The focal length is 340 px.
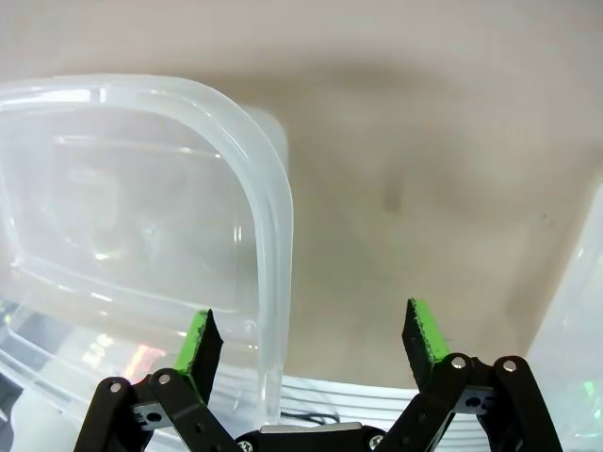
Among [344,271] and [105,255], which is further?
[105,255]

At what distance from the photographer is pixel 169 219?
20.2 centimetres

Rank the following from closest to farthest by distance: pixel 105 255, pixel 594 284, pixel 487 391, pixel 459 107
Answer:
pixel 487 391 → pixel 459 107 → pixel 594 284 → pixel 105 255

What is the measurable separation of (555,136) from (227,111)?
0.173 metres

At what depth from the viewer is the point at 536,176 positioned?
0.151 meters

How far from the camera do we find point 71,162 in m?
0.196

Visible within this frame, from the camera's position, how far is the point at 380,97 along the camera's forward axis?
0.494 ft

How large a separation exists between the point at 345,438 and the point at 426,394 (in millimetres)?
27

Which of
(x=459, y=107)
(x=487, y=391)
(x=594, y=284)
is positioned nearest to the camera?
(x=487, y=391)

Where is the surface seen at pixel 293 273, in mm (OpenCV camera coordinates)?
(-5, 24, 203)

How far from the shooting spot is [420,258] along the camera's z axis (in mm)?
185

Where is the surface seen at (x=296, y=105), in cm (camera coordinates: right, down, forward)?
(-0.3, -6.2, 15.9)

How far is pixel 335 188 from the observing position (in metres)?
0.175

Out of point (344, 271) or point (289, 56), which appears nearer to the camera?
point (289, 56)

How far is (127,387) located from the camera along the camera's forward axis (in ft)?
0.288

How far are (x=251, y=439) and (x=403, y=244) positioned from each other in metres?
0.136

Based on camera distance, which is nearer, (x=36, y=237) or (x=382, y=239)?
(x=382, y=239)

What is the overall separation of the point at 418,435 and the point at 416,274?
0.416 feet

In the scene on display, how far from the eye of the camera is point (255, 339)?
0.233 m

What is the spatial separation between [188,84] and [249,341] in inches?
6.81

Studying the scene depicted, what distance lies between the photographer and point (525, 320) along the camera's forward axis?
0.630 feet

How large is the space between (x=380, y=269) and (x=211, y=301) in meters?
0.115

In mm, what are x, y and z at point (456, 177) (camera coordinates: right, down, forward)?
(79, -28, 161)
